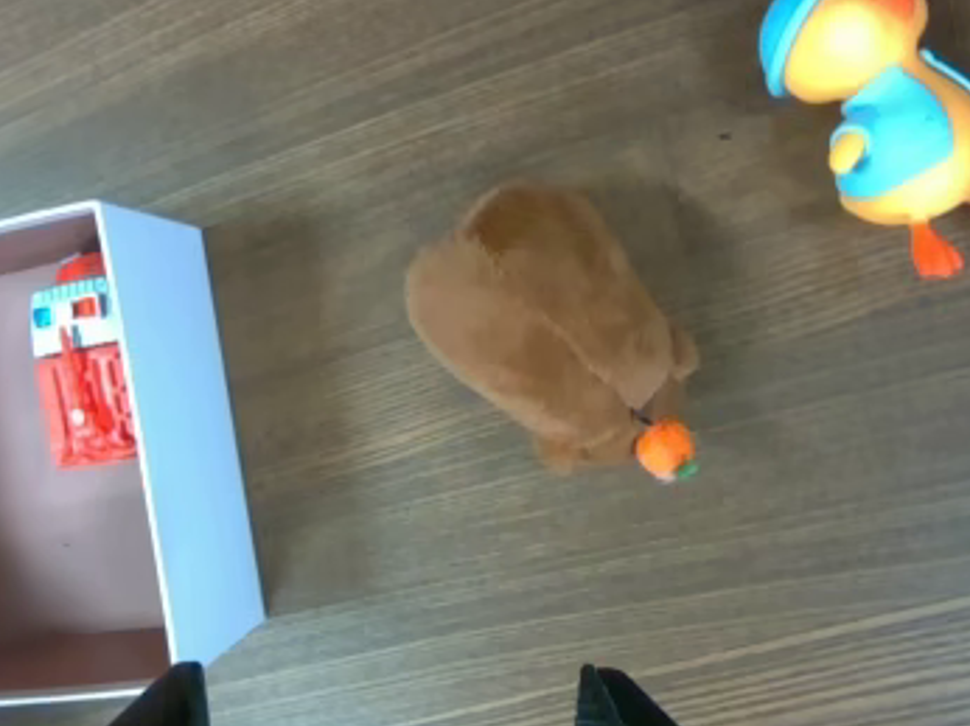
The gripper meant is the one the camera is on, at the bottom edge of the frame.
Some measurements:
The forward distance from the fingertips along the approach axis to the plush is 22.3 centimeters.
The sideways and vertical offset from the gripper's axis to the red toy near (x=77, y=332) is 13.6 centimeters left and 7.0 centimeters down.
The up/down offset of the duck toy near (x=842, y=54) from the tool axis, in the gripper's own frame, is 4.0 centimeters up.
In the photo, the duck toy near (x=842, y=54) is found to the right of the gripper.
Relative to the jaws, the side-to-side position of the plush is 4.5 centimeters right.
